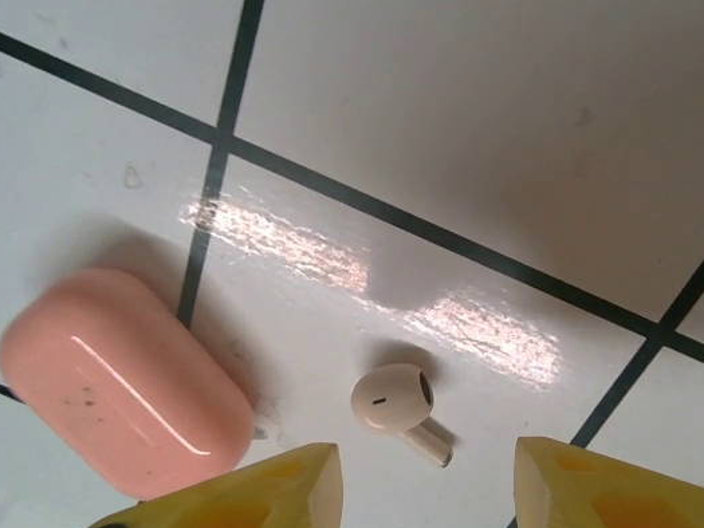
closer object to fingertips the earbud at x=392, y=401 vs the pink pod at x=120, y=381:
the earbud
